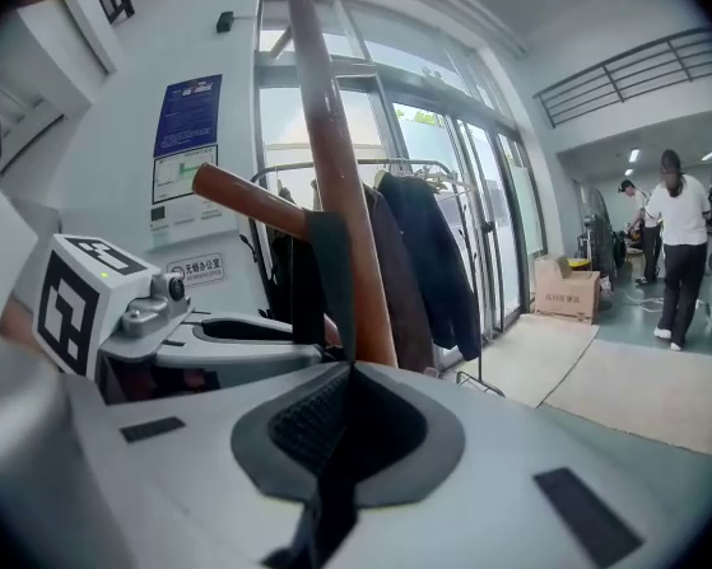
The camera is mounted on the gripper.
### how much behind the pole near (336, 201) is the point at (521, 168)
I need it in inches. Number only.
76.4

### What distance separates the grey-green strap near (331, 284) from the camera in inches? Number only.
4.5

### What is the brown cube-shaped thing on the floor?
A cardboard box

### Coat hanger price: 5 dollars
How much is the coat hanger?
The coat hanger costs 5 dollars.

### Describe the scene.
A gripper is in the foreground of a bright indoor space, with a brown wooden stand and a dark strap just in front of it. Behind it, dark clothes hang on a rack beside tall glass doors, and posters are on the wall to the left. On the right, people in white tops and dark trousers are near a cardboard box and a large fan.

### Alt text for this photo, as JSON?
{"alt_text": "Wide-angle view from a gripper facing a brown wooden stand, with a clothes rack, glass doors and people in the background"}

